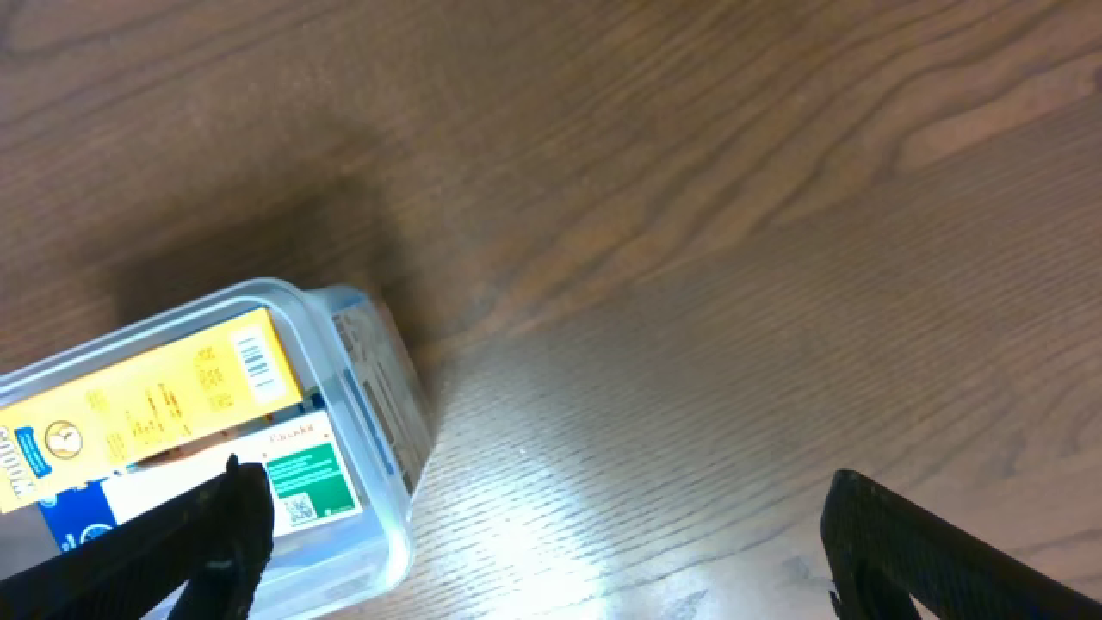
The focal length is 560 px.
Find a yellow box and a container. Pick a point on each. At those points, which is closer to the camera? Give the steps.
Yellow box: pixel (212, 379), depth ~ 21.8 cm
Container: pixel (341, 560), depth ~ 25.7 cm
Comparison: 21.8 < 25.7
Answer: yellow box
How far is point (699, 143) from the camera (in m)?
0.288
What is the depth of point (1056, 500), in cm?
31.1
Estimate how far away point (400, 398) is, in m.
0.275
